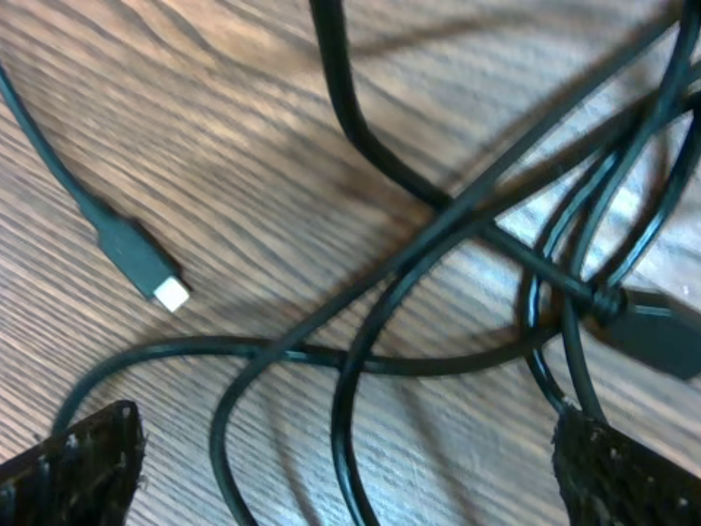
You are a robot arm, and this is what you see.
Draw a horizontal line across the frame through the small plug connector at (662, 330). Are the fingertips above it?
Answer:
No.
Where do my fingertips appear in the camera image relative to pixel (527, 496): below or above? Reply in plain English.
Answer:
The fingertips appear above pixel (527, 496) in the camera image.
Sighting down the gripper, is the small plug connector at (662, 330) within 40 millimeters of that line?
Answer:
No.
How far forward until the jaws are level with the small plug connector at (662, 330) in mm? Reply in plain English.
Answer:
28 millimeters more.
